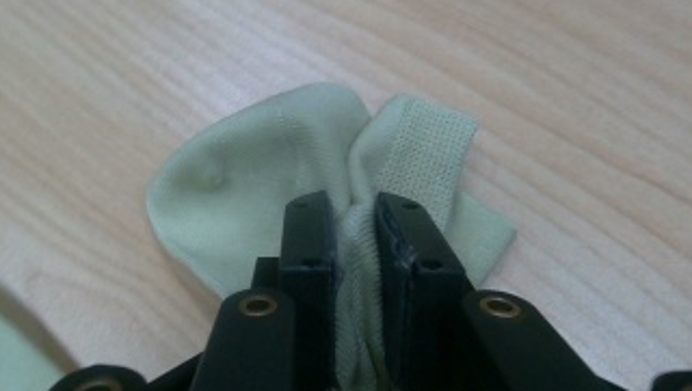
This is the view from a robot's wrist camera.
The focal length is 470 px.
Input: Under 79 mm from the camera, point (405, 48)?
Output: nope
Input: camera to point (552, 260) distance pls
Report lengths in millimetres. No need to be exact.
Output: 125
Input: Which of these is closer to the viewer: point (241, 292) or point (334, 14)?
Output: point (241, 292)
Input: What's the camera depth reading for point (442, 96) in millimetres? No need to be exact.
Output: 141
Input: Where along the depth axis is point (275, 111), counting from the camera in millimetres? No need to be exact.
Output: 96
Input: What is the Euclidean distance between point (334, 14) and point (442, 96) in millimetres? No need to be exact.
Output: 43
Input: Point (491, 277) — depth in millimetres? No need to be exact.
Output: 106
